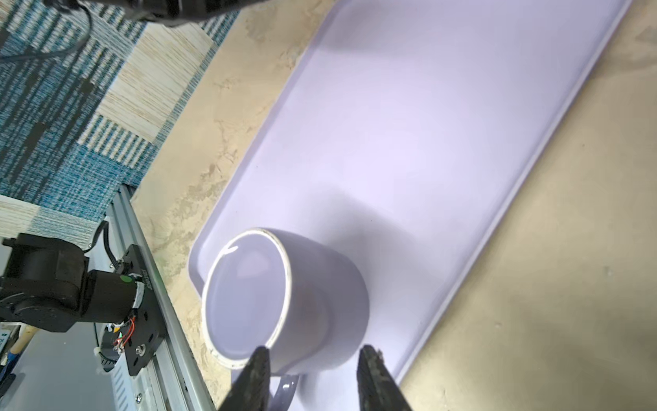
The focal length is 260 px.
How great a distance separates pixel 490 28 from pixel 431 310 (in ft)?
0.692

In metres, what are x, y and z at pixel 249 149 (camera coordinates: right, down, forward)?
(-0.100, -0.066, 0.328)

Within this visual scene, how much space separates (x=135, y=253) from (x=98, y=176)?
26.1cm

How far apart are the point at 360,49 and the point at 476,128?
0.525 feet

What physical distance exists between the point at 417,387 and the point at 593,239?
0.125m

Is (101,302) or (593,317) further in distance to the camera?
(101,302)

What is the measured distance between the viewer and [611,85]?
0.170 m

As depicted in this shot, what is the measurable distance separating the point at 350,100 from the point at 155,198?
38.4cm

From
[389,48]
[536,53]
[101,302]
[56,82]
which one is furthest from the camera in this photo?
[56,82]

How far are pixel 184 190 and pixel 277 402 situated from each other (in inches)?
13.31

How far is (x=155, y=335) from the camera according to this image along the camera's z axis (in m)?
0.312

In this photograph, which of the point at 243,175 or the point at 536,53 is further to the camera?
the point at 243,175

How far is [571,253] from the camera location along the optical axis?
0.502ft

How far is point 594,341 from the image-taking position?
13.8cm

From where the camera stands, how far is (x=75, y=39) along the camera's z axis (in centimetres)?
44.2

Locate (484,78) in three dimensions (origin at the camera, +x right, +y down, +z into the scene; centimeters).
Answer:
(11.7, -9.0, 21.0)

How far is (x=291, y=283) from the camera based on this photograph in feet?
0.443

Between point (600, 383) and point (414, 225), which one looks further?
point (414, 225)

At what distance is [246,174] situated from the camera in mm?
331

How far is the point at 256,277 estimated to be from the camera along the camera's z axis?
0.498 ft

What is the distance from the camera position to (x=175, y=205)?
1.338 feet

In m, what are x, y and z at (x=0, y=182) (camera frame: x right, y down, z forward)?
(-0.593, -0.039, 0.447)

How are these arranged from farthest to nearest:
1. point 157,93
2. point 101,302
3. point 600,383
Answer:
point 157,93 > point 101,302 > point 600,383
